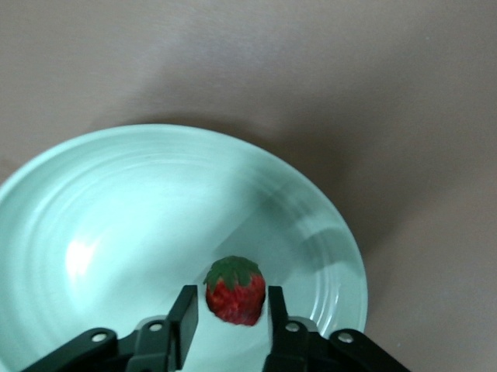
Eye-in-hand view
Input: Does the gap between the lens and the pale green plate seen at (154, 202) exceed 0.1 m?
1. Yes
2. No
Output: 1.
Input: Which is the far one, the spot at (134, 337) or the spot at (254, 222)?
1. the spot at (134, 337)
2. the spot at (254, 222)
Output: 2.
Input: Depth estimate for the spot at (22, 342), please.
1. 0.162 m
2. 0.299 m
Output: 1.
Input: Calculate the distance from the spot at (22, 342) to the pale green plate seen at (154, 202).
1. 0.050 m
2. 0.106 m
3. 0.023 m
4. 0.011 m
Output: 2.
